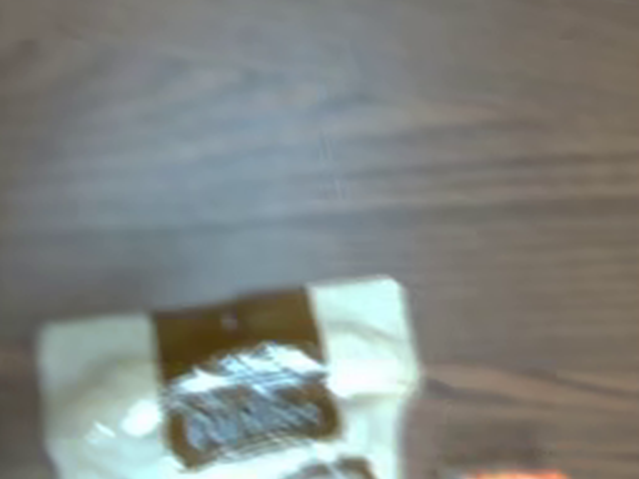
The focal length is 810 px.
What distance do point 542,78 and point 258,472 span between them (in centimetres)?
22.6

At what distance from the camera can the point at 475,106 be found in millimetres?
381

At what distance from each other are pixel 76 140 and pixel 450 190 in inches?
6.62

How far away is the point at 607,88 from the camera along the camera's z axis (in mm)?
404

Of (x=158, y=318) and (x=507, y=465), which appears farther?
(x=507, y=465)

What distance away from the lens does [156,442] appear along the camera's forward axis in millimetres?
313

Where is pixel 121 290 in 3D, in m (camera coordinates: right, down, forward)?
(-0.080, 0.020, 0.332)

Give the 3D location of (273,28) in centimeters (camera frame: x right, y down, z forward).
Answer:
(-2.0, -9.3, 35.1)

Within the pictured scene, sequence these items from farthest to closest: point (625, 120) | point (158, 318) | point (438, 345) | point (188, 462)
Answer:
point (625, 120), point (438, 345), point (158, 318), point (188, 462)

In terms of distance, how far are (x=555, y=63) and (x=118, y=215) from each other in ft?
0.73

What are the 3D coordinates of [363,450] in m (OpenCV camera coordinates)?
(0.018, 0.085, 0.337)

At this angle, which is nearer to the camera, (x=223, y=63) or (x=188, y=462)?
(x=188, y=462)

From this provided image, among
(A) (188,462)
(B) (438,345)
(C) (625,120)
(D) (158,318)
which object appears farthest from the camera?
(C) (625,120)

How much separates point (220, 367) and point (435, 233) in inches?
4.60

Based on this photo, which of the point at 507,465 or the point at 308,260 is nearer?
the point at 308,260

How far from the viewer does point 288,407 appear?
32.9 centimetres

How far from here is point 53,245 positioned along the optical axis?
12.76 inches

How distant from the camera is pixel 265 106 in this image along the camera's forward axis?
0.35m

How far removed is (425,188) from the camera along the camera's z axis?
373 millimetres

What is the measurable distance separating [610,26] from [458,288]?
15.7 cm

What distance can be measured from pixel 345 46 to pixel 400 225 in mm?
85

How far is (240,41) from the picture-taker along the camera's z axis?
0.35 m

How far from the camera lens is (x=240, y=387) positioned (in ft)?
1.07
